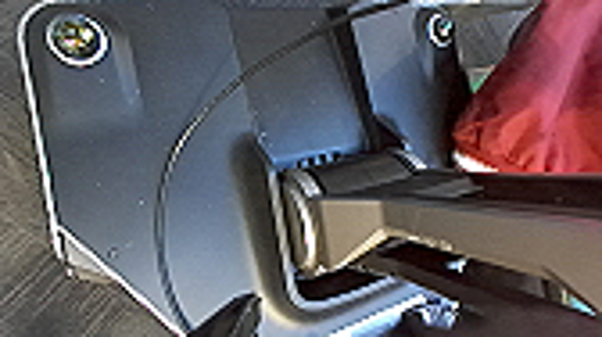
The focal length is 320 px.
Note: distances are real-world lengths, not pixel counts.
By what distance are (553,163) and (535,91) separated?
97 millimetres

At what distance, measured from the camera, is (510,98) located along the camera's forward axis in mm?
419

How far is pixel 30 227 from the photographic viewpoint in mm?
565

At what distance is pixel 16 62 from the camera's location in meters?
0.552

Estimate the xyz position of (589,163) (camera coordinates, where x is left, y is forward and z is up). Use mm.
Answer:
(-374, 408, 18)

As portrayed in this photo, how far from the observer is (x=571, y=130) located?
0.412 meters

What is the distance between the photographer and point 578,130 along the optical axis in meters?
0.411

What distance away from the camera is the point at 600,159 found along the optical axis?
404mm

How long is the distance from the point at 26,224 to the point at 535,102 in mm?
813

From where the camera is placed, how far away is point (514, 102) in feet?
1.363

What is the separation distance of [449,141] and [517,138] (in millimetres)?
97

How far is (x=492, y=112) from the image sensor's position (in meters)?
0.437

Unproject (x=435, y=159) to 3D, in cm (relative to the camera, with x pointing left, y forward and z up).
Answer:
(-21.4, 49.6, 2.8)

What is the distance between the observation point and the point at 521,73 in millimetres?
410

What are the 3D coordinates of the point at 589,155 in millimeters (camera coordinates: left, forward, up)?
(-375, 408, 28)
